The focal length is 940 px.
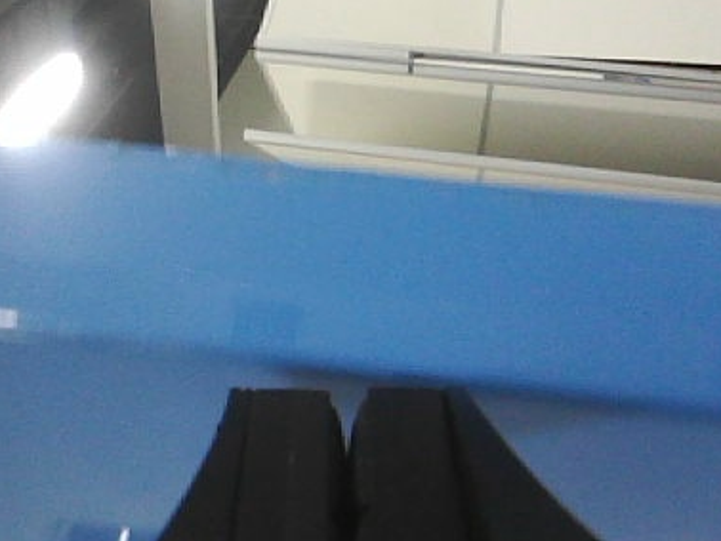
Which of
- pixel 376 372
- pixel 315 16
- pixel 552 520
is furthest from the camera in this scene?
pixel 315 16

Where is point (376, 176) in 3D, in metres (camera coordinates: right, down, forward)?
(0.002, -0.014, 0.137)

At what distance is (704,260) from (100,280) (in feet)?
0.26

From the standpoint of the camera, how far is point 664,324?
122 mm

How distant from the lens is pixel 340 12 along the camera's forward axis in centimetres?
213.7

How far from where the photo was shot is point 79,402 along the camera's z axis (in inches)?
7.12

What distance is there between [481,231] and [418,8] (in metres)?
2.12

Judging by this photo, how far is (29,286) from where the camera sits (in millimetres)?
126

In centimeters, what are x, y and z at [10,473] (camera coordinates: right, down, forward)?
(-7.5, 4.3, 20.6)

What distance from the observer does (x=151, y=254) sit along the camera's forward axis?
0.421 feet

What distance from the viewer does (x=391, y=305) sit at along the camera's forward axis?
0.12 metres

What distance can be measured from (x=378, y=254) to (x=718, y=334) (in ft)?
0.14

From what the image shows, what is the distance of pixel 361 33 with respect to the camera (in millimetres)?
2130

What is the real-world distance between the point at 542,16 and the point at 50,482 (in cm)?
207.1

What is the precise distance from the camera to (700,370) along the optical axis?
11.9 cm

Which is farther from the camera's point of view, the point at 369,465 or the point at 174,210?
the point at 174,210

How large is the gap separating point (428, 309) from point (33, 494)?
129 mm

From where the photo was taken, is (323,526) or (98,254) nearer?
(323,526)

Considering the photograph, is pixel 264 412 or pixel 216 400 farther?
pixel 216 400

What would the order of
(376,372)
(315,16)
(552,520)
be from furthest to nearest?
(315,16), (376,372), (552,520)

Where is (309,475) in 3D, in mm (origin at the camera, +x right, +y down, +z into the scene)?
(-5, 20, 94)

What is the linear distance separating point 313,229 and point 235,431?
3.6 cm

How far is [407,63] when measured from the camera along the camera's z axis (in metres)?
2.11
